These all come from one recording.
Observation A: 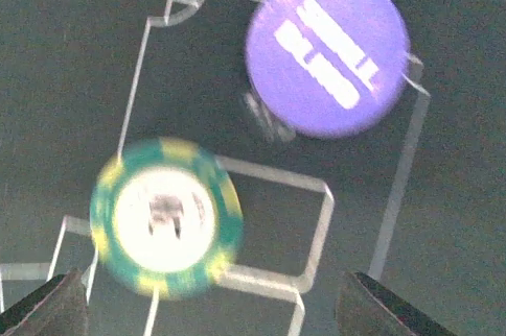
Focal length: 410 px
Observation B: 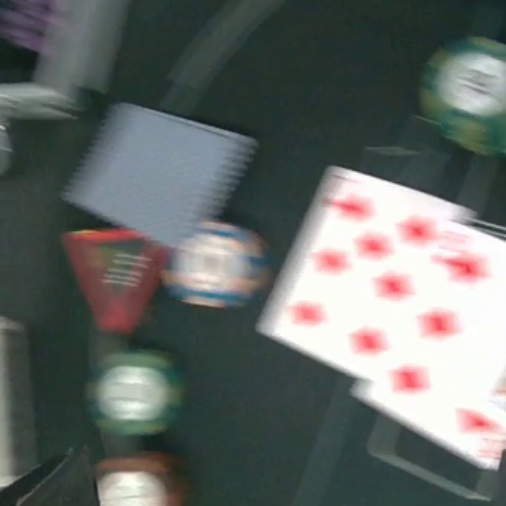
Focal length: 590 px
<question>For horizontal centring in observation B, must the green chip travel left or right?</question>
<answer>left</answer>
